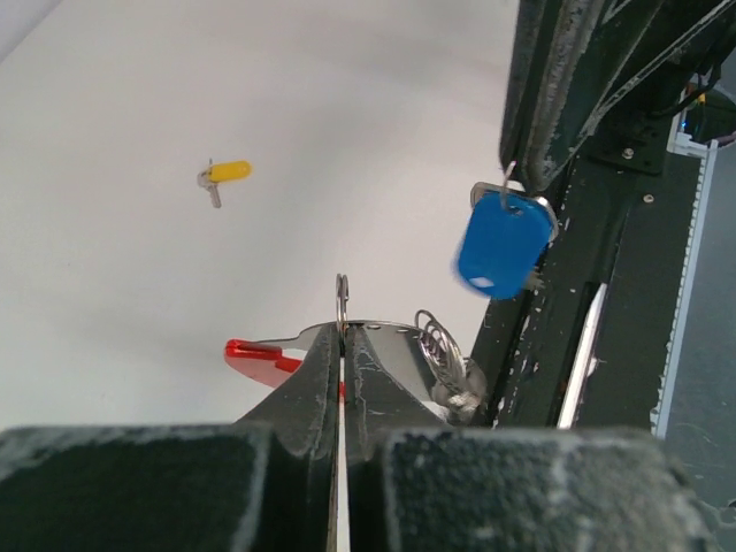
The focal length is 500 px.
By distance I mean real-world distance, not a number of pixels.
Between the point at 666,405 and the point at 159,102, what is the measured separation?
621 millimetres

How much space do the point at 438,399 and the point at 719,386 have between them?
1.194 feet

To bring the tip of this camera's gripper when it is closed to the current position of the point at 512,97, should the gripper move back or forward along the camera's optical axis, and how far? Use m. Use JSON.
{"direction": "back", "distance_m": 0.033}

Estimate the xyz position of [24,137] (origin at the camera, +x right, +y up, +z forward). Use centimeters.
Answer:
(-41.9, 16.9, 58.2)

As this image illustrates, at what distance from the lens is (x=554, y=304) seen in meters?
0.46

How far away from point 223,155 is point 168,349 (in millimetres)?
228

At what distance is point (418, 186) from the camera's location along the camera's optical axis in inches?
20.60

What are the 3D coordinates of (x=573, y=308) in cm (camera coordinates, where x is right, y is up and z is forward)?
(18.5, -3.0, 45.3)

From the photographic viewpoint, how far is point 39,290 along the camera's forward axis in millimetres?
489

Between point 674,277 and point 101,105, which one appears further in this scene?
point 101,105

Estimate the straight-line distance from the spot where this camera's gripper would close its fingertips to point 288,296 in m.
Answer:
0.33

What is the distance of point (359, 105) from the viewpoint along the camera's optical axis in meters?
0.58

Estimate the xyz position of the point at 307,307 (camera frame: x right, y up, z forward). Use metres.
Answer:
(-0.058, -0.030, 0.469)

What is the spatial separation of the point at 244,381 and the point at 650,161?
0.46 meters

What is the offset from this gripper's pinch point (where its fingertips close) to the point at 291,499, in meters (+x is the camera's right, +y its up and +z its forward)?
(0.000, -0.003, -0.102)

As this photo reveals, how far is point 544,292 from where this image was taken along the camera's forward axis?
462 mm

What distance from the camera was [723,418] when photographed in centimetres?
40.6

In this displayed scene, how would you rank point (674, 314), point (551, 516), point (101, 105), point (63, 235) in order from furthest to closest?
1. point (101, 105)
2. point (63, 235)
3. point (674, 314)
4. point (551, 516)

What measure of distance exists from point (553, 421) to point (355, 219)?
10.33 inches

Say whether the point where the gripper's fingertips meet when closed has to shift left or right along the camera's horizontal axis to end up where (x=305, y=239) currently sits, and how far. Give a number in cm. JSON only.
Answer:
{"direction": "left", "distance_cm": 5.7}

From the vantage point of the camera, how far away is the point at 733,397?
1.353ft

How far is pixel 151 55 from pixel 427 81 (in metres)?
0.36

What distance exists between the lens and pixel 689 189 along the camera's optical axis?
501 mm

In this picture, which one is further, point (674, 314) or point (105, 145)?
point (105, 145)

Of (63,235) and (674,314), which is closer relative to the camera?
(674,314)

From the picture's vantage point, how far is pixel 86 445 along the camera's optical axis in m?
0.03

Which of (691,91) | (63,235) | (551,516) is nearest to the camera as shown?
(551,516)
